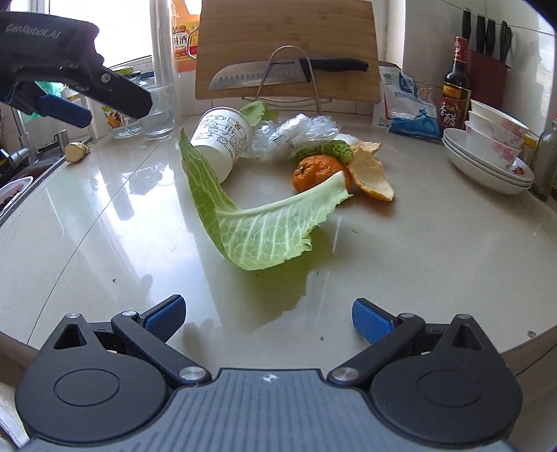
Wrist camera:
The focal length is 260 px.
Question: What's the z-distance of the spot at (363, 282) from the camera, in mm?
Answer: Depth: 175 mm.

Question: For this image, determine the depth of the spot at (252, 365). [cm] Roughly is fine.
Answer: Depth: 13 cm.

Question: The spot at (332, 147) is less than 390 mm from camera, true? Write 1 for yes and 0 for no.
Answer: 1

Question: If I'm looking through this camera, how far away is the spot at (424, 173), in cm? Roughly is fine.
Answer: It's about 31 cm away.

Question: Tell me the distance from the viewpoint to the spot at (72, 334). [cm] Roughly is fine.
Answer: Depth: 7 cm.

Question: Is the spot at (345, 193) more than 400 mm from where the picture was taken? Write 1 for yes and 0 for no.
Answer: 0

